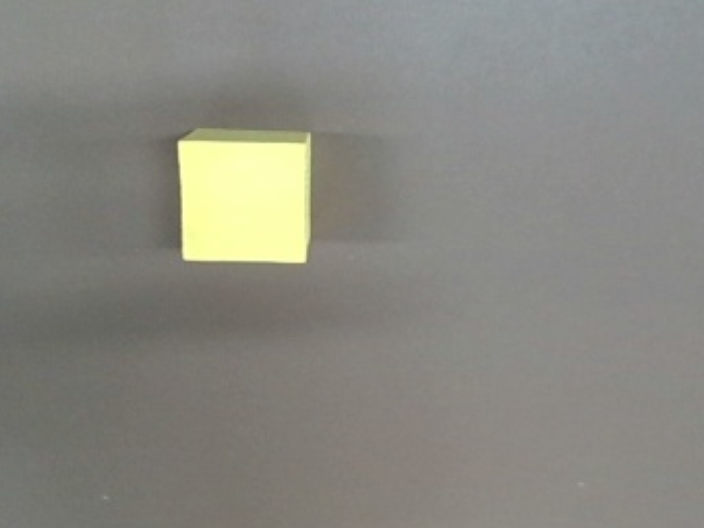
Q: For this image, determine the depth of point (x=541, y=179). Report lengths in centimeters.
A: 45.7
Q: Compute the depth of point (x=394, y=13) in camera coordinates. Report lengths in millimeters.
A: 434
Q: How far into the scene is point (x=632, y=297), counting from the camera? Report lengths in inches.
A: 18.7
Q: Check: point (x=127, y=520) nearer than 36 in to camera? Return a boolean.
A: true
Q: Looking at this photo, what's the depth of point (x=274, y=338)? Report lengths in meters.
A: 0.485
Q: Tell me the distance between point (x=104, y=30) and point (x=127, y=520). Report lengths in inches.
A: 11.8
